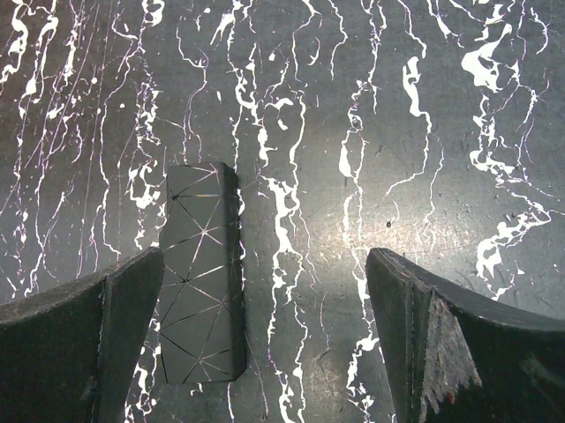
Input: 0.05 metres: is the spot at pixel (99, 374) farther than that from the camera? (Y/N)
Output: Y
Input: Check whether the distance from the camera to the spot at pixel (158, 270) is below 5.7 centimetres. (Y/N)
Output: N
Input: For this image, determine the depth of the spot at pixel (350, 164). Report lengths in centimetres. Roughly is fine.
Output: 28 centimetres, roughly.
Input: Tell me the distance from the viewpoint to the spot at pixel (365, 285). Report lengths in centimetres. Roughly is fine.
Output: Close to 26 centimetres.
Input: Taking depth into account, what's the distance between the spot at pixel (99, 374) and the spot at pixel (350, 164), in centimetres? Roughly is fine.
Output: Around 23 centimetres.
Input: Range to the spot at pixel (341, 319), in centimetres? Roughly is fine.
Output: Its depth is about 26 centimetres.
